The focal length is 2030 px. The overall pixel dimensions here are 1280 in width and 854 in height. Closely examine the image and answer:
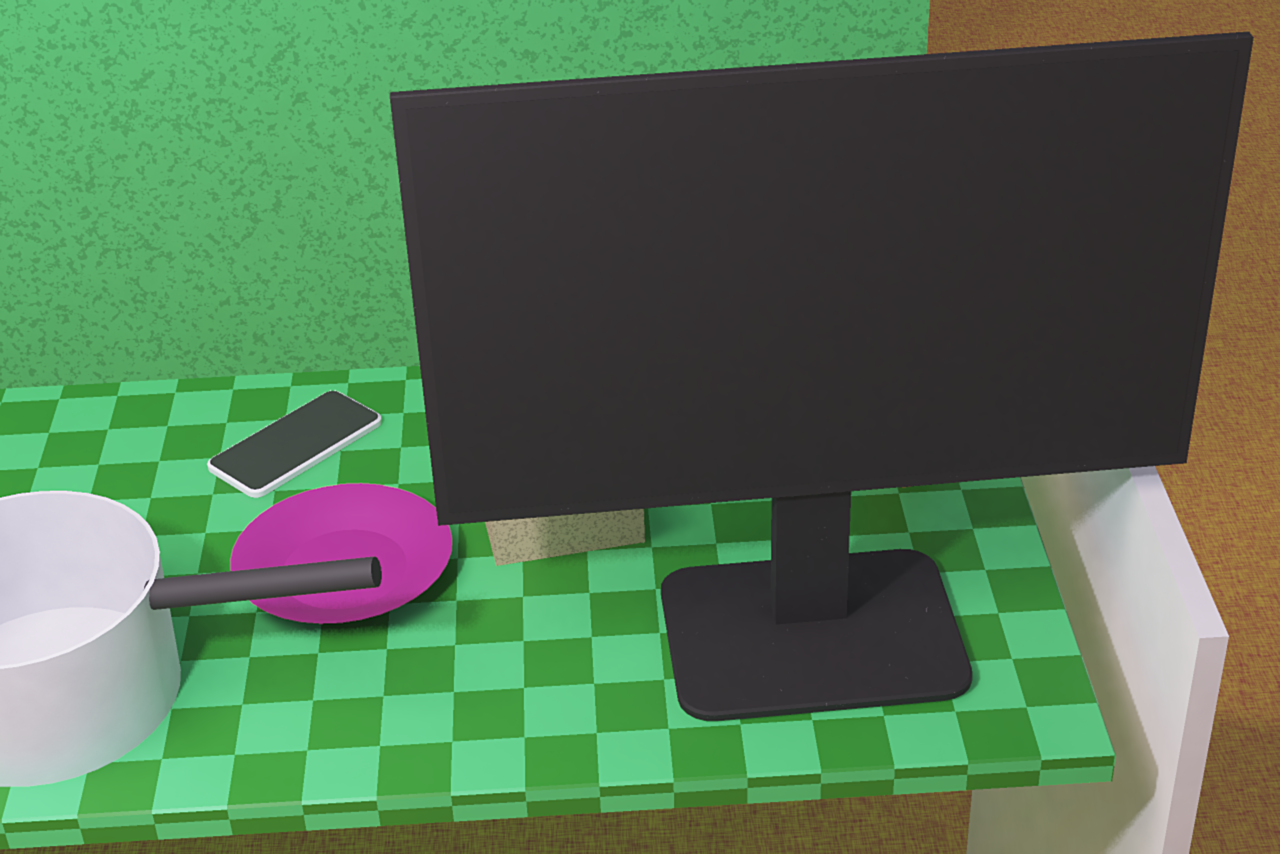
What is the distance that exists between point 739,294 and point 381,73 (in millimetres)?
838

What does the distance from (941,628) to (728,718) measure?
18.6 centimetres

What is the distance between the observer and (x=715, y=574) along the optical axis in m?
1.602

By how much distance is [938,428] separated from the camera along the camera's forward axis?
56.91 inches

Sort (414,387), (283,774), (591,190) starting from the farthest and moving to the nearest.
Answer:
(414,387) > (283,774) > (591,190)

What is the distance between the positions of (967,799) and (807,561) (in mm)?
1025

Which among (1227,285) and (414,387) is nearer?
(414,387)

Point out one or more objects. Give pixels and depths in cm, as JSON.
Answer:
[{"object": "monitor", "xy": [815, 316], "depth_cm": 138.0}, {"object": "phone", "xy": [294, 443], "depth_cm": 176.6}]

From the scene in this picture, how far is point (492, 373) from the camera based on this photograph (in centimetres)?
138.2

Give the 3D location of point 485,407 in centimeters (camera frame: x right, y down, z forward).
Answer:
(-10.6, -1.3, 139.7)

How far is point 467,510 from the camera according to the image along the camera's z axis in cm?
144.7

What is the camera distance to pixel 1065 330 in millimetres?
1407

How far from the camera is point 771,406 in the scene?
4.660 ft

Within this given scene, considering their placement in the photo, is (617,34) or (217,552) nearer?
(217,552)

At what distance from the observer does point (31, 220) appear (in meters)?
2.160

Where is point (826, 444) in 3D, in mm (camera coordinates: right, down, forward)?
(133, 12, 1444)

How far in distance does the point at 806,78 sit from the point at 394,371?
0.697 metres

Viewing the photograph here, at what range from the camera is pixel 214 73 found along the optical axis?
6.801ft
